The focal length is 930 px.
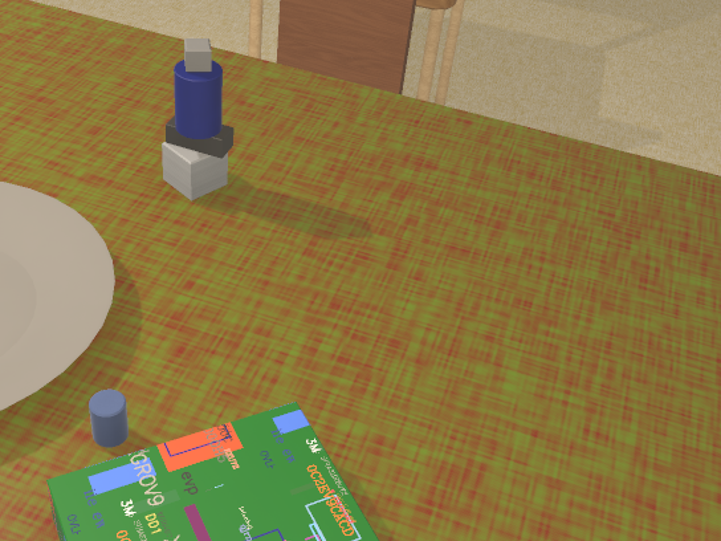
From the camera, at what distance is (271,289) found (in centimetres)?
72.0

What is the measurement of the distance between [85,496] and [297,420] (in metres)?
0.13

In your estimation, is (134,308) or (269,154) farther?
(269,154)

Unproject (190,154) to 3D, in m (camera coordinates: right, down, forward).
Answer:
(-0.142, -0.097, 0.777)

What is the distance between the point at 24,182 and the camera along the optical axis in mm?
789

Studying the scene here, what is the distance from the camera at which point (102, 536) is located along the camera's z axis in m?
0.50

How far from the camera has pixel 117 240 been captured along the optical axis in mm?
744

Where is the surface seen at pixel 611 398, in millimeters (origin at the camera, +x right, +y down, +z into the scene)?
(179, 91, 672)

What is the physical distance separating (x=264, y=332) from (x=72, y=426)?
15.4 centimetres

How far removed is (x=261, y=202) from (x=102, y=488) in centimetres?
34.2

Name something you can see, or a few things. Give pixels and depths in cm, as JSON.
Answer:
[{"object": "block", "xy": [192, 170], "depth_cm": 77.4}, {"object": "cylinder", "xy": [109, 418], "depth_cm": 57.1}, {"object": "cube", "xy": [198, 55], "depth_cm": 72.5}]

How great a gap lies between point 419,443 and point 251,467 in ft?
0.42

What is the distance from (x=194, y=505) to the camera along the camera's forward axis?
1.697ft

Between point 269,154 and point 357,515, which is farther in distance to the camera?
point 269,154

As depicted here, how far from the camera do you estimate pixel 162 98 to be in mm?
914

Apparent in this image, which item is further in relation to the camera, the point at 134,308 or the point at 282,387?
the point at 134,308

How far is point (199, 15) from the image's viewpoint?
2682 millimetres

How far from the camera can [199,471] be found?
0.54 metres
